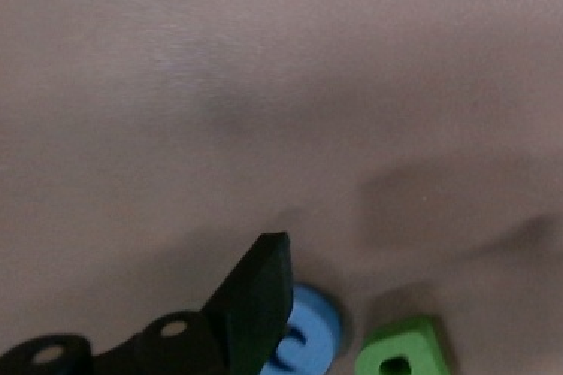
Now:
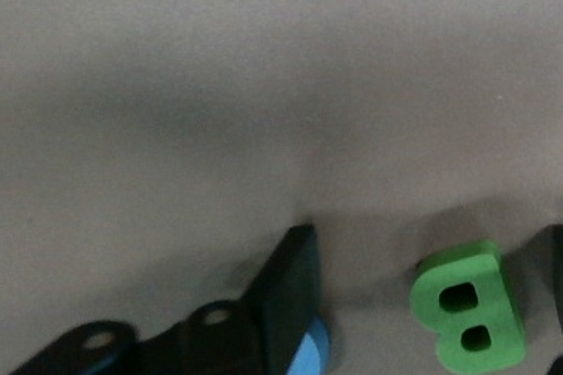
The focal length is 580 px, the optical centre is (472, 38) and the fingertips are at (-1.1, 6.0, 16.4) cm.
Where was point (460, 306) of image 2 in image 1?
[398, 374]
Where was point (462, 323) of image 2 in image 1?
out of view
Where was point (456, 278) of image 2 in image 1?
[393, 351]
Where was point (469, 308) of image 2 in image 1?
out of view
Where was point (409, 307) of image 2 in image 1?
[359, 372]
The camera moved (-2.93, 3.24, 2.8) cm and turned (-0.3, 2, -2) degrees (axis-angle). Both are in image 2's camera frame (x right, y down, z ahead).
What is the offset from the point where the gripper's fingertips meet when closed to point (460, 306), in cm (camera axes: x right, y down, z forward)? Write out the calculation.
Match in image 1: (398, 374)
Lens distortion: small
Without the rotation = (398, 374) rotated by (0.3, -2, 2) degrees = (366, 369)
Disparity in x = 366 - 460 = -94 px
Pixels from centre = 366 - 472 = -106 px
Depth = (focal length × move right - pixels from centre × move ahead) / disparity = (580 × (-2.93) - (-106) × 2.8) / (-94) = (-1699.4 - (-296.8)) / (-94) = -1402.6 / (-94) = 14.9 cm
Right of the camera = (x - centre x) × depth / focal length = (460 - 472) × 14.9 / 580 = -0.3 cm
Down from the camera = (y - centre y) × depth / focal length = (306 - 38) × 14.9 / 580 = 6.9 cm
Offset = (right, down, depth) - fingertips = (-0.3, 6.9, 14.9) - (-1.1, 6.0, 16.4) = (0.8, 0.9, -1.5) cm
Between the fingers? yes
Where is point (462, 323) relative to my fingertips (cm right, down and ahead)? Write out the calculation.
Match in image 1: out of view, so can't triangulate
Estimated depth ≈ 14.6 cm
Right of the camera = (x - centre x) × depth / focal length = (462 - 472) × 14.6 / 580 = -0.3 cm
Down from the camera = (y - centre y) × depth / focal length = (323 - 38) × 14.6 / 580 = 7.2 cm
Offset = (right, down, depth) - fingertips = (-0.3, 7.2, 14.6) - (-1.1, 6.0, 16.4) = (0.8, 1.2, -1.8) cm
Between the fingers? maybe
